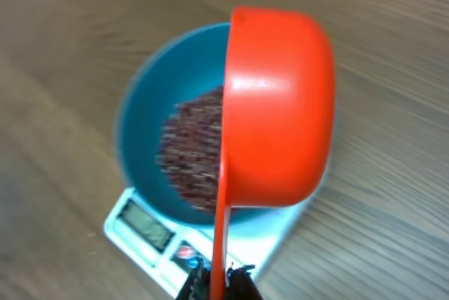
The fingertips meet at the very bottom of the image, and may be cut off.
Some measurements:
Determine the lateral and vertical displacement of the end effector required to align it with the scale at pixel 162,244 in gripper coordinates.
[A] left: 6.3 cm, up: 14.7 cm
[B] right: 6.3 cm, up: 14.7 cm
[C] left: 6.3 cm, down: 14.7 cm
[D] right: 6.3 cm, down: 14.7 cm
C
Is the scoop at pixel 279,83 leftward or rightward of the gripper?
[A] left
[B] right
B
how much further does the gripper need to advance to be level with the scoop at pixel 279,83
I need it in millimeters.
21 mm
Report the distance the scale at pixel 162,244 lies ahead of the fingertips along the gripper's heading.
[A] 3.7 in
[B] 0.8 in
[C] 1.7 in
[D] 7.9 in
D
